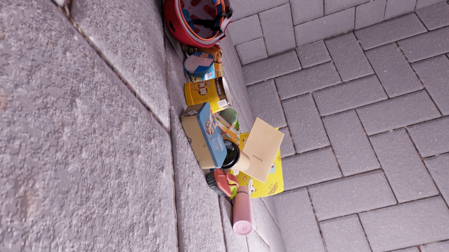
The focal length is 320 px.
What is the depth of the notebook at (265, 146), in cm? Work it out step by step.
Edge pixels: (269, 124), (249, 175)
True span across the line of sight ≈ 20.5 cm
Apparent span = sqrt((269 - 249)^2 + (175 - 124)^2) = 55 px
Depth = focal length * true span / apparent span = 320 * 20.5 / 55 = 119.3 cm
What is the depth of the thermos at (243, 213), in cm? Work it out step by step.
Edge pixels: (242, 186), (242, 235)
True span across the line of sight ≈ 17.1 cm
Apparent span = 235 - 186 = 49 px
Depth = focal length * true span / apparent span = 320 * 17.1 / 49 = 111.7 cm
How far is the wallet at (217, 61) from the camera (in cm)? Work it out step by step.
Edge pixels: (216, 44), (216, 77)
True span across the line of sight ≈ 11.0 cm
Apparent span = 77 - 44 = 33 px
Depth = focal length * true span / apparent span = 320 * 11.0 / 33 = 106.7 cm
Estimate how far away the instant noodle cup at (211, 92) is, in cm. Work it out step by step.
Edge pixels: (184, 94), (230, 94)
True span across the line of sight ≈ 13.7 cm
Apparent span = 230 - 184 = 46 px
Depth = focal length * true span / apparent span = 320 * 13.7 / 46 = 95.3 cm
